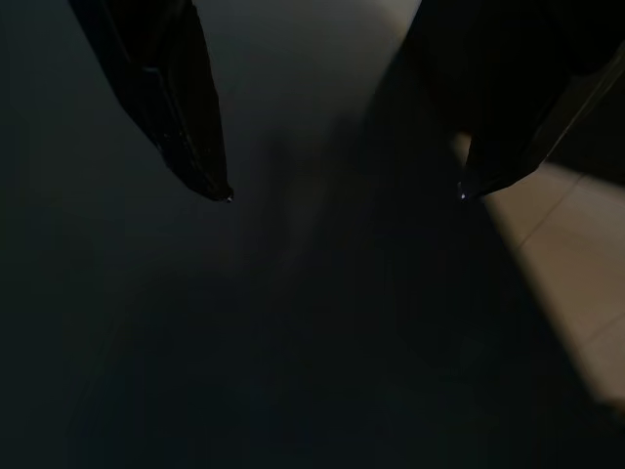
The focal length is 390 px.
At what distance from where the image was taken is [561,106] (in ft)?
0.230

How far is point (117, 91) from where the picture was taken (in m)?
0.069

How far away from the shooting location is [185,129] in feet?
0.256

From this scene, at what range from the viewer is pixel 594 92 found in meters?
0.067
